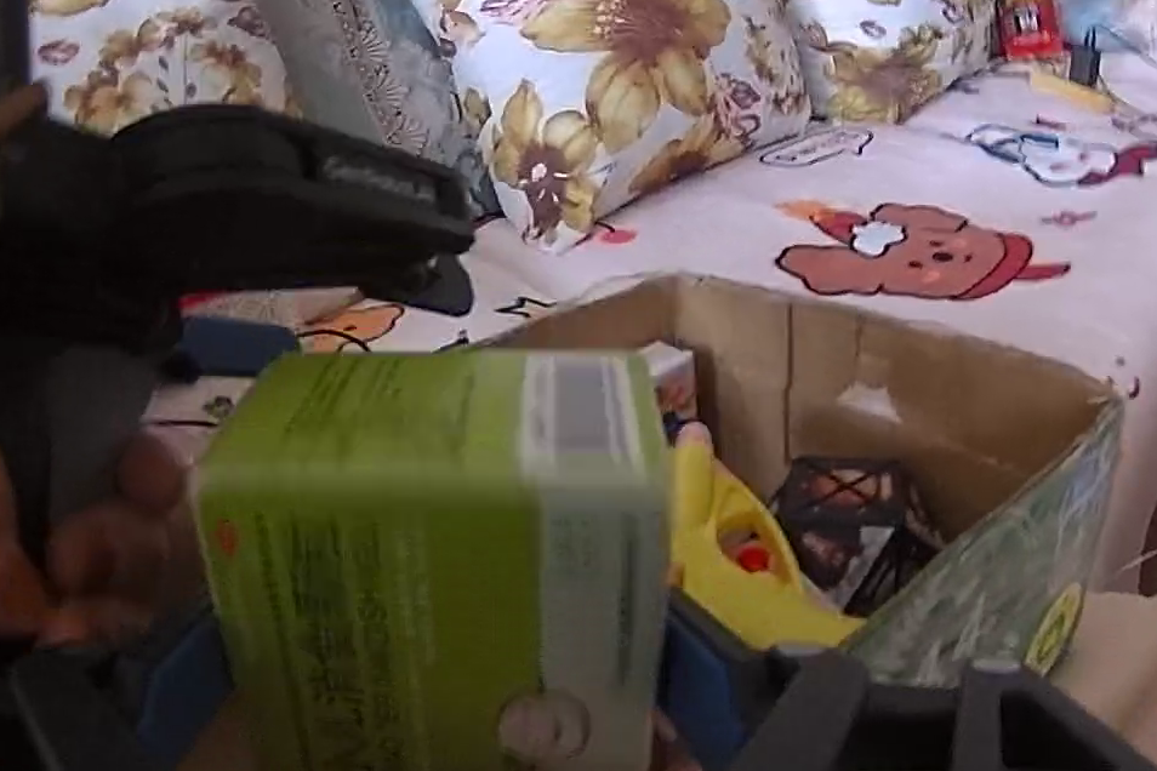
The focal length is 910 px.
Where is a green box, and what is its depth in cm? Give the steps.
Position in the image: (439, 546)
Endpoints: (215, 601), (666, 601)
Span in the image = 666 - 215 = 451 px
True span ~ 5.8 cm
Distance from the camera = focal length * true span / span in the image = 910 * 5.8 / 451 = 11.7 cm
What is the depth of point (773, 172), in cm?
97.5
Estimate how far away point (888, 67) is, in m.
1.106
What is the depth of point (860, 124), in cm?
110.4
